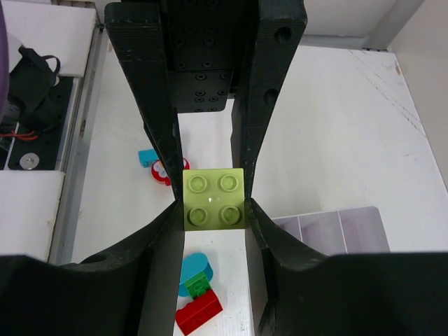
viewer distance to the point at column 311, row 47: 66 cm
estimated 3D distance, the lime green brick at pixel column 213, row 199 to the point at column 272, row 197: 37 cm
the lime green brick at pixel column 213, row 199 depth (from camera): 14 cm
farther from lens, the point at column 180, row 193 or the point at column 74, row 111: the point at column 74, row 111
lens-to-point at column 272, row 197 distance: 50 cm
